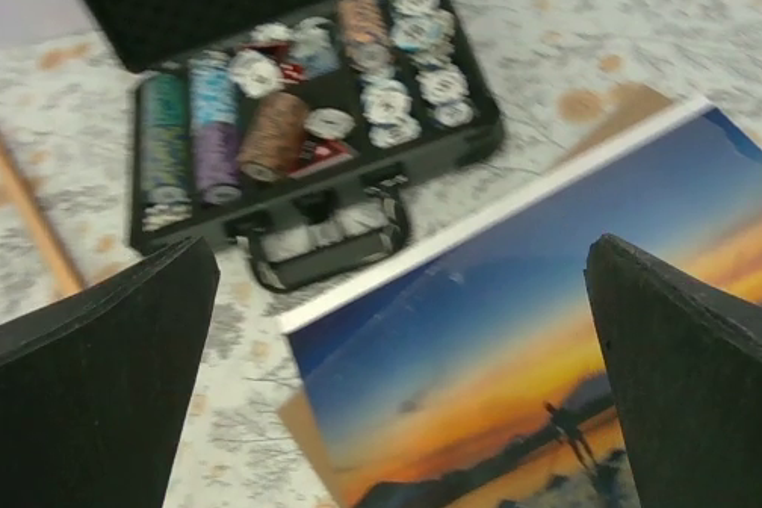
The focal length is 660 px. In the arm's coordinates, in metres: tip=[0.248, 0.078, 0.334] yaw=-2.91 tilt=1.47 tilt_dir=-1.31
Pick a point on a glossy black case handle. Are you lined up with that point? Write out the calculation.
Glossy black case handle: pixel (286, 275)
Where the gripper would land, going straight down: (528, 480)
Offset right in the picture ≈ -0.178 m
Offset up in the picture ≈ 0.157 m
Picture right, in the arm's axes = (cos(yaw), sin(yaw)) = (cos(-2.91), sin(-2.91)) = (-0.973, -0.230)
Picture up, in the arm's axes = (-sin(yaw), cos(yaw)) = (0.230, -0.973)
Move = offset right × picture right + offset up × picture up = -0.178 × (-0.973, -0.230) + 0.157 × (0.230, -0.973) = (0.209, -0.112) m
Target = tip + move = (0.248, 0.078) + (0.209, -0.112) = (0.457, -0.034) m
Distance to move = √(0.209² + (-0.112)²) = 0.237 m
Lined up (within 0.02 m)? 0.237 ≥ 0.02, so no
